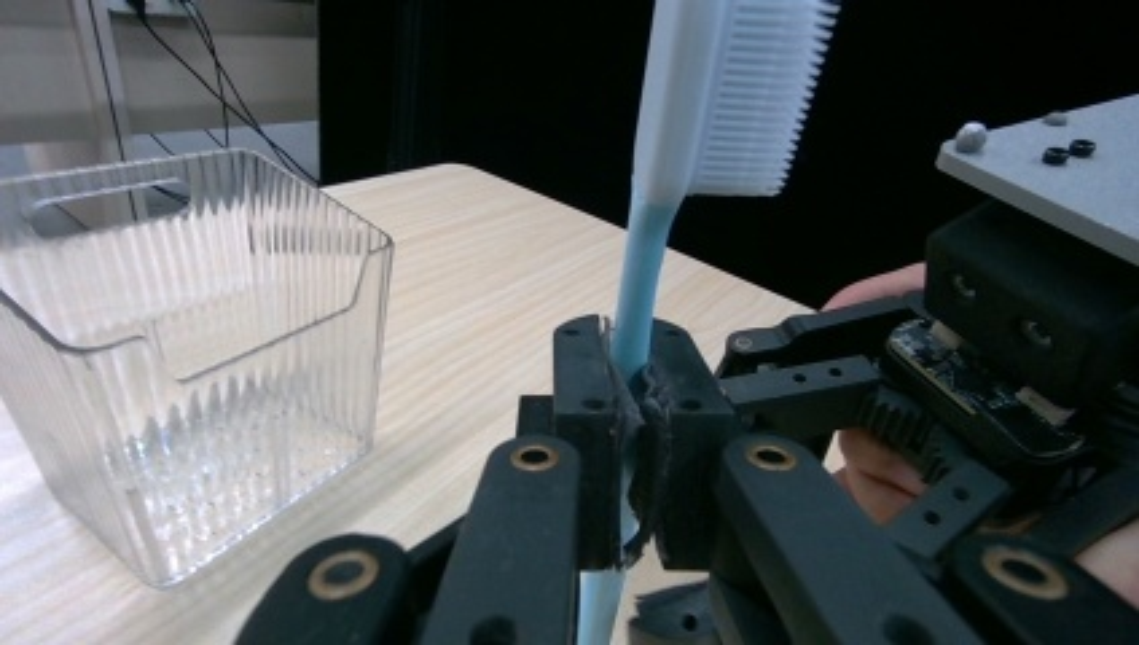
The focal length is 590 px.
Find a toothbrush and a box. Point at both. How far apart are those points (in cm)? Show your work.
Toothbrush: at (737, 49), depth: about 7.2 cm
Box: at (192, 315), depth: about 24.9 cm
Difference in the image plane: about 18.6 cm
Depth difference = 24.9 - 7.2 = 17.7 cm
Total distance = sqrt(difference in the image plane^2 + depth difference^2) = sqrt(18.6^2 + 17.7^2) = 25.7 cm
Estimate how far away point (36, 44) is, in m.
1.072
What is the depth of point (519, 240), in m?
0.487
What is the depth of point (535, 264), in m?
0.455
